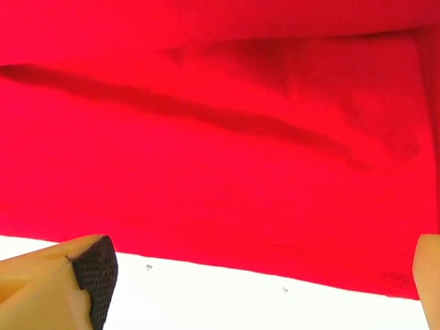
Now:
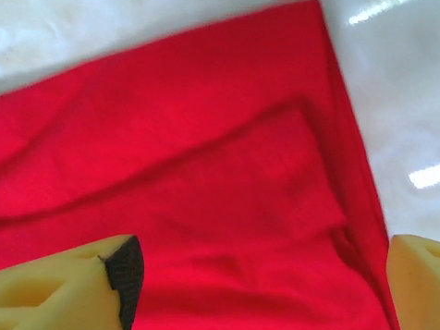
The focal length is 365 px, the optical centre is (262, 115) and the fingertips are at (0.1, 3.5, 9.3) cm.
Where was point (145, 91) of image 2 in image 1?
out of view
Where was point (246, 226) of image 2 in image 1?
[323, 13]
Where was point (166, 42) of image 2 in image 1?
out of view
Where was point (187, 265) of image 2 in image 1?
[232, 55]
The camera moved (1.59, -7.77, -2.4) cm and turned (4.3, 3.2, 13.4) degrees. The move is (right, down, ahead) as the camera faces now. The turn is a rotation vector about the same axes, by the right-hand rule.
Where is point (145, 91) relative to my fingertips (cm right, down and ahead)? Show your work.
In image 1: out of view, so can't triangulate
Depth by eye ≈ 15.0 cm
Right of the camera = (x - centre x) * depth / focal length = (145 - 262) * 15.0 / 365 = -4.8 cm
Down from the camera = (y - centre y) * depth / focal length = (91 - 115) * 15.0 / 365 = -1.0 cm
From the fingertips = (right, down, depth) - fingertips = (-4.8, -1.0, 15.0) - (0.1, 3.5, 9.3) = (-4.9, -4.5, 5.7) cm
Would closing now pinch that exact spot? no
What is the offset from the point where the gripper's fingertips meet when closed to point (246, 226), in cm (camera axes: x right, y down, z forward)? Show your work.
In image 1: (323, 13)
Lens distortion: small
Without the rotation = (323, 13) rotated by (-4.3, -3.2, -13.4) degrees = (280, 34)
Disparity in y = 34 - 226 = -192 px
Pixels from centre = 34 - 115 = -81 px
Depth = (focal length * move down - pixels from centre * move ahead) / disparity = (365 * (-7.77) - (-81) * (-2.4)) / (-192) = (-2836.05 - 194.4) / (-192) = -3030.45 / (-192) = 15.8 cm
Right of the camera = (x - centre x) * depth / focal length = (246 - 262) * 15.8 / 365 = -0.7 cm
Down from the camera = (y - centre y) * depth / focal length = (226 - 115) * 15.8 / 365 = 4.8 cm
From the fingertips = (right, down, depth) - fingertips = (-0.7, 4.8, 15.8) - (0.1, 3.5, 9.3) = (-0.8, 1.3, 6.5) cm
Would closing now pinch that exact spot? no
